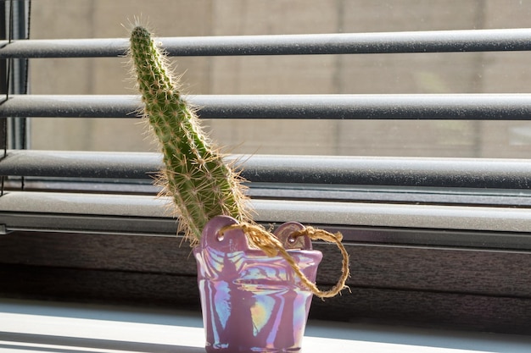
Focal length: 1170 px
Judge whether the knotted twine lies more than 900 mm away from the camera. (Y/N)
N
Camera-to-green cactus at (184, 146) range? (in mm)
approx. 521 mm
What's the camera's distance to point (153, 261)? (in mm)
approx. 676 mm
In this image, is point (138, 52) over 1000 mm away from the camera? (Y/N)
N
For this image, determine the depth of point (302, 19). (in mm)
approx. 675 mm
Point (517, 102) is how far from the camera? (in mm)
approx. 589 mm
